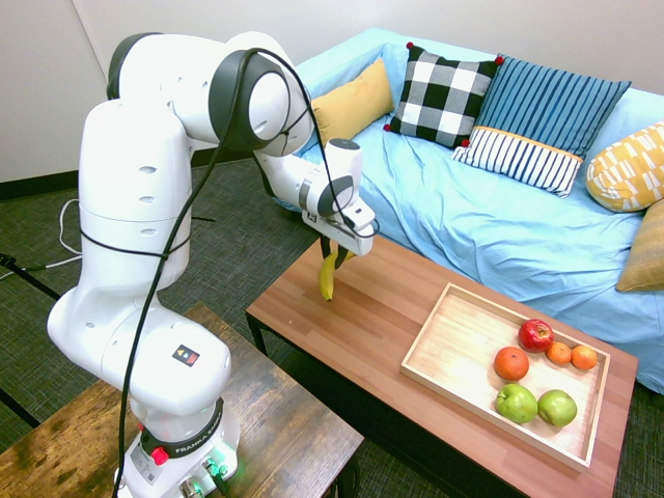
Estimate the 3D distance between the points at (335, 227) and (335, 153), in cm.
20.9
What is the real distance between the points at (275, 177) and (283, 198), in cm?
5.1
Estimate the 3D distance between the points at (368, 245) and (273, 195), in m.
0.26
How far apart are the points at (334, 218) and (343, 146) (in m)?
0.17
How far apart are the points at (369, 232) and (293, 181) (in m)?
0.23
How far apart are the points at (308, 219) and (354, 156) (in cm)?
25.3
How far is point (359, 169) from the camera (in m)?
0.90
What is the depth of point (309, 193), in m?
0.83
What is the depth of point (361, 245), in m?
0.97
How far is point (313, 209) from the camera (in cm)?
84.8
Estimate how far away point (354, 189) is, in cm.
87.2
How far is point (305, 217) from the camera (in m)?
1.07
